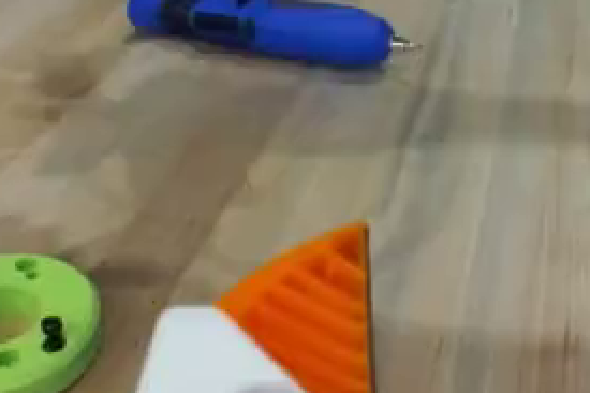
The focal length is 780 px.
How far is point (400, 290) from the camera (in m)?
0.41
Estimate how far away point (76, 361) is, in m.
0.34
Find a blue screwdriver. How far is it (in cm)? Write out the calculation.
Location: (335, 35)
Edge pixels: (128, 9), (413, 45)
Apparent size = √((413 − 128)² + (45 − 9)²) = 287 px
Actual size ≈ 22.6 cm
Depth = focal length × actual size ÷ apparent size = 780 × 22.6 ÷ 287 = 61.4 cm
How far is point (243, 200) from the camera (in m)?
0.46
